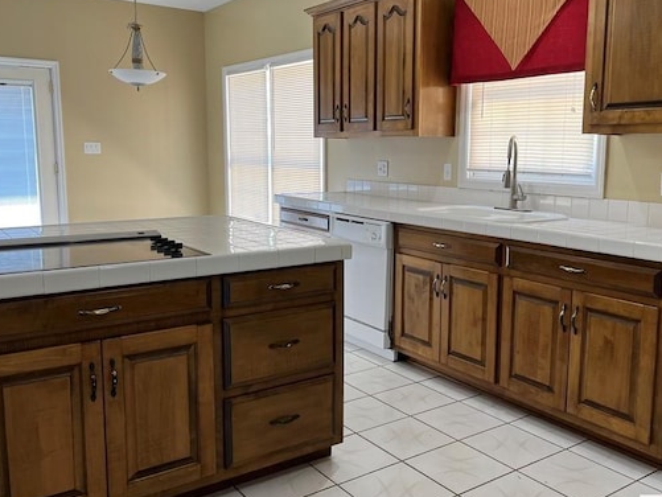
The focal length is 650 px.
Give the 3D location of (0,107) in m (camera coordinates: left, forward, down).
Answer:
(2.87, 5.74, -1.23)

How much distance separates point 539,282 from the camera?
2.73m

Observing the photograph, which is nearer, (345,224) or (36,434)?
(36,434)

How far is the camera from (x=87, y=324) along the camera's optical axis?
76.1 inches

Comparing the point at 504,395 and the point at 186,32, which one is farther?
the point at 186,32

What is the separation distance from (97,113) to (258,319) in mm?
4624

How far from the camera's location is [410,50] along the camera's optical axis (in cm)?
365

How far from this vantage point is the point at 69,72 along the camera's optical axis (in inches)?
235

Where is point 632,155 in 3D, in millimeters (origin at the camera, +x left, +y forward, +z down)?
(-1397, 2926, -432)

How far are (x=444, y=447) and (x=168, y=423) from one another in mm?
1168

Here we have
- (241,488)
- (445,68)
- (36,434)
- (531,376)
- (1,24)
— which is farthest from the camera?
(1,24)

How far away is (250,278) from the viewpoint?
2.21 m

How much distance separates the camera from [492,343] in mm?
3005

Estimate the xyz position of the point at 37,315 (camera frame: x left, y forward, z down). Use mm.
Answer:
(820, 1852, 186)

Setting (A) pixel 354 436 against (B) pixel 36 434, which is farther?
(A) pixel 354 436

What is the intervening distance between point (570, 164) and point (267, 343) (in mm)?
1895

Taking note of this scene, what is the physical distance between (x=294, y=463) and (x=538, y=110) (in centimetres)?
220

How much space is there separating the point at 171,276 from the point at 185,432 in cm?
53

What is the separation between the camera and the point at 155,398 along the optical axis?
2.08 m

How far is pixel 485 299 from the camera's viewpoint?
3.01m

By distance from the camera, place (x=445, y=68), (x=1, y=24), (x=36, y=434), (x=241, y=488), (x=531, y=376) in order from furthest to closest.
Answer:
(x=1, y=24) → (x=445, y=68) → (x=531, y=376) → (x=241, y=488) → (x=36, y=434)

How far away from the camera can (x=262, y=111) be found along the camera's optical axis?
19.2 feet

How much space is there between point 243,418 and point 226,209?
4.55m
